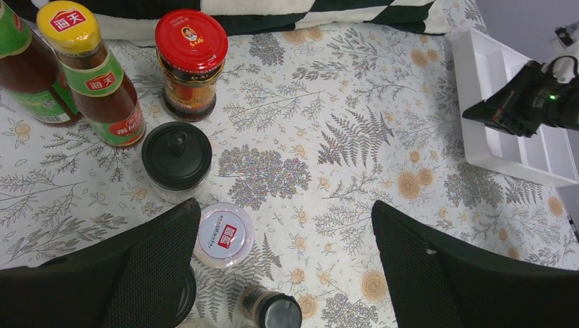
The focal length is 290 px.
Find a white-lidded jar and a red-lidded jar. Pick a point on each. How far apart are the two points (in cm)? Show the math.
White-lidded jar: pixel (226, 236), depth: about 27.4 cm
Red-lidded jar: pixel (190, 33), depth: about 27.1 cm
Gap in the image plane: about 19.1 cm
Depth gap = 27.4 - 27.1 = 0.3 cm
Straight-line distance = sqrt(gap in the image plane^2 + depth gap^2) = sqrt(19.1^2 + 0.3^2) = 19.1 cm
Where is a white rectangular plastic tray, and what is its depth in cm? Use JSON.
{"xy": [533, 158], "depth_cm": 59.0}
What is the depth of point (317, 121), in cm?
45.5
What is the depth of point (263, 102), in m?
0.433
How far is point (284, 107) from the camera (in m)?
0.442
